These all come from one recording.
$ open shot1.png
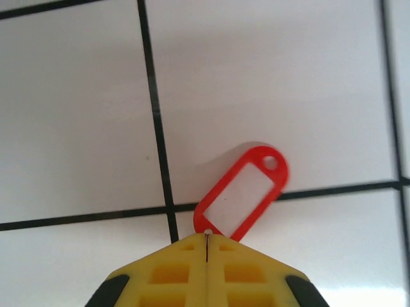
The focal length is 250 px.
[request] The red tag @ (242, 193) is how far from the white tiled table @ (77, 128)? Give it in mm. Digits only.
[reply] 82
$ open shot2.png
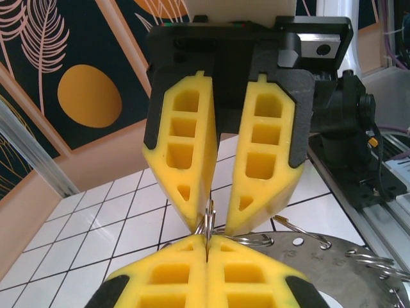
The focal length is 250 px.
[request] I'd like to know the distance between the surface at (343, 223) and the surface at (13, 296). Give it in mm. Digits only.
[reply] 608
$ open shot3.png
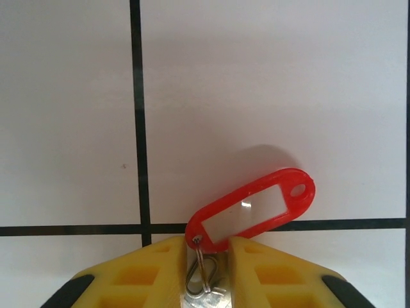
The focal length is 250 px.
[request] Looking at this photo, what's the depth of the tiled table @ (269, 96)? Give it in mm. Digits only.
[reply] 93
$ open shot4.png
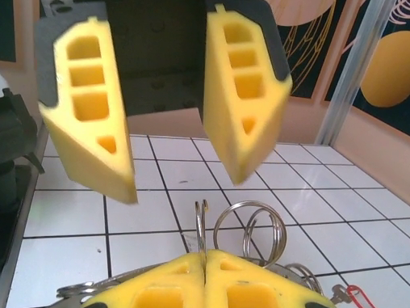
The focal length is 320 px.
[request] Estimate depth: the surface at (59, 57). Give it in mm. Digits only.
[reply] 106
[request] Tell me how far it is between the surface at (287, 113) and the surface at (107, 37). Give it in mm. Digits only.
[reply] 795
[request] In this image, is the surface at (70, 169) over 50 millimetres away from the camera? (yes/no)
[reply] yes
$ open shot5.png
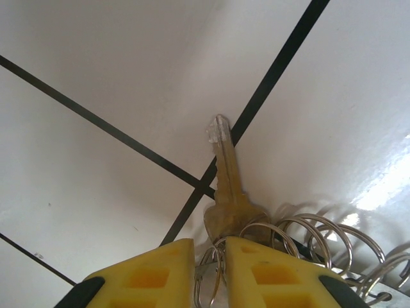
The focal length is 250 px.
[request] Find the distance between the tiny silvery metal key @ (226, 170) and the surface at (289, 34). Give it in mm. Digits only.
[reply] 46
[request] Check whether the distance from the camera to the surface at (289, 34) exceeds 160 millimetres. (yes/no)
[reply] no
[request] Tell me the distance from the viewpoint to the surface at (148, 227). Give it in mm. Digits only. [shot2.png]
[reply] 497
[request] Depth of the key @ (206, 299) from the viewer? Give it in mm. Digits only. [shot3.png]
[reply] 99
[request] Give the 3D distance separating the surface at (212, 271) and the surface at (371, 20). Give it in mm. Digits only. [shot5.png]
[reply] 98
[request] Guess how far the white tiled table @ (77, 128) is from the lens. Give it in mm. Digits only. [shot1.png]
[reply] 118
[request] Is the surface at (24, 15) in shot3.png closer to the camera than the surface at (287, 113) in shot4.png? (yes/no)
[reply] yes
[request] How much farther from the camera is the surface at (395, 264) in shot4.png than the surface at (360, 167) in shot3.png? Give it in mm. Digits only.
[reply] 388
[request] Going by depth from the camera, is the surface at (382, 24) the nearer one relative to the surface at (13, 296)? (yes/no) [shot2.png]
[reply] no
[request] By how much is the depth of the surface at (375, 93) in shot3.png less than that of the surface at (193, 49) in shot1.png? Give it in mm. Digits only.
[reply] 20
